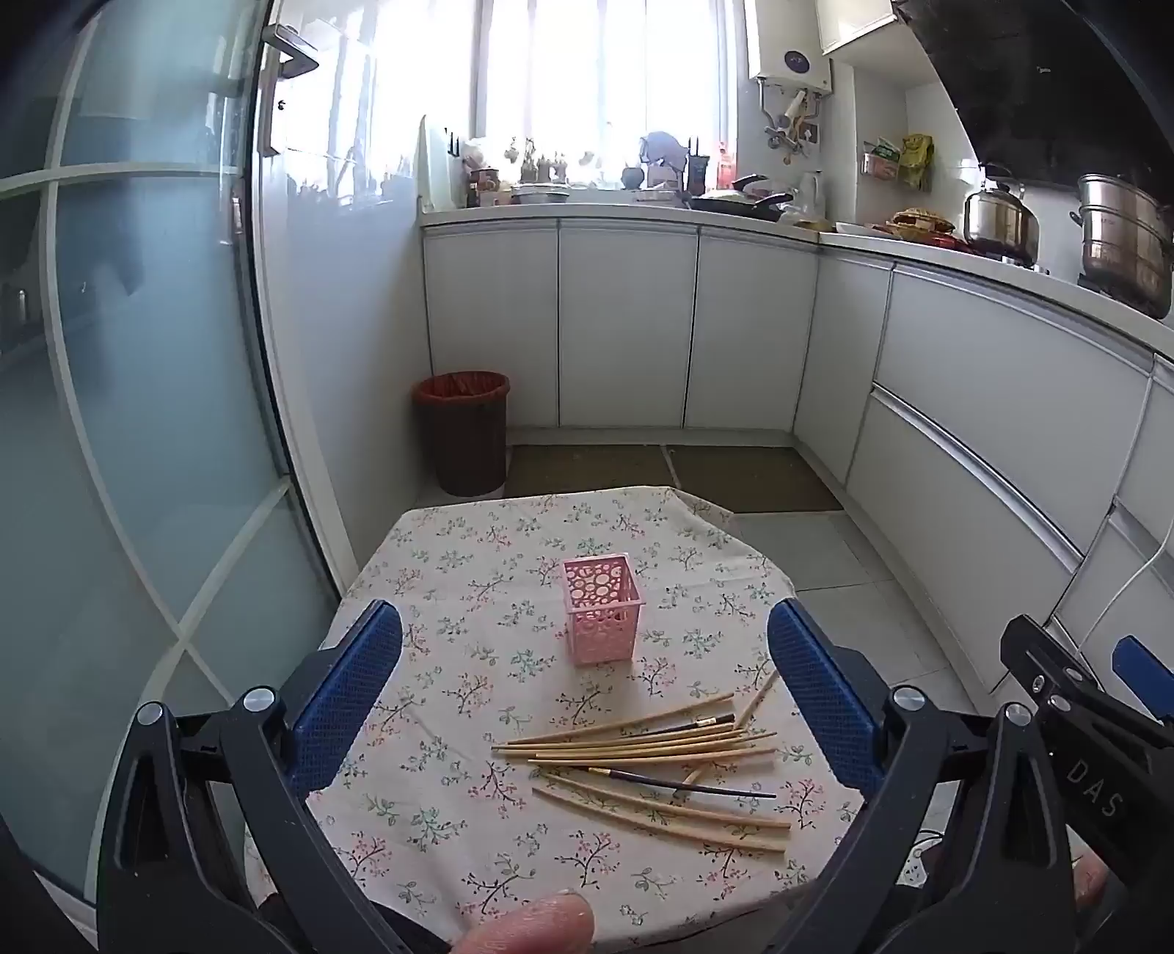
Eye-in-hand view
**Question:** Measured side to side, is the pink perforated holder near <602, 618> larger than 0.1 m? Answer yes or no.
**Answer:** no

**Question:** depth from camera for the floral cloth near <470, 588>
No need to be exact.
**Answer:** 0.58 m

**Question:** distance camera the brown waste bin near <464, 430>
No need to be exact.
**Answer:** 1.14 m

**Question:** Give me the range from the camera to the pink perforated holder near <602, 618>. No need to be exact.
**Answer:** 0.44 m

